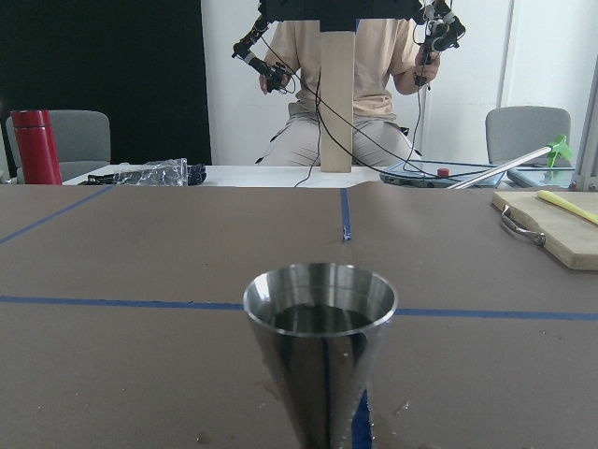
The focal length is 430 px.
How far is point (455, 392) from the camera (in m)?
0.261
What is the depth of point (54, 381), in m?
0.275
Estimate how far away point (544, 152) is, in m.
1.172
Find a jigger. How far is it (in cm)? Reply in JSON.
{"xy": [320, 317], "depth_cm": 15.2}
